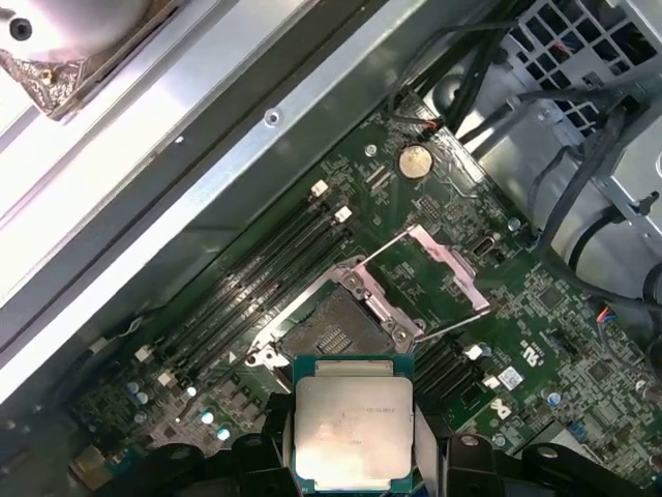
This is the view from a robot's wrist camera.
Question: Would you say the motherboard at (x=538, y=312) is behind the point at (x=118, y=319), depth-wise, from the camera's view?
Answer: yes

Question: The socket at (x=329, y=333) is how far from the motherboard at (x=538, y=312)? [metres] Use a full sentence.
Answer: The vector from the motherboard at (x=538, y=312) to the socket at (x=329, y=333) has a length of 0.136 m.

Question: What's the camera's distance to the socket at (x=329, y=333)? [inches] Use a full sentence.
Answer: The socket at (x=329, y=333) appears at a camera distance of 10.3 in.

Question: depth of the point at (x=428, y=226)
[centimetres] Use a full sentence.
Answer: From the viewpoint of this photo, the point at (x=428, y=226) is 25.9 cm away.

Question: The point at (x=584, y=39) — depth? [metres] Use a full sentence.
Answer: Along the camera's viewing axis, the point at (x=584, y=39) is 0.204 m out.

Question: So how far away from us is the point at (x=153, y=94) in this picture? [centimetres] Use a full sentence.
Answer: In this image, the depth of the point at (x=153, y=94) is roughly 28.1 cm.

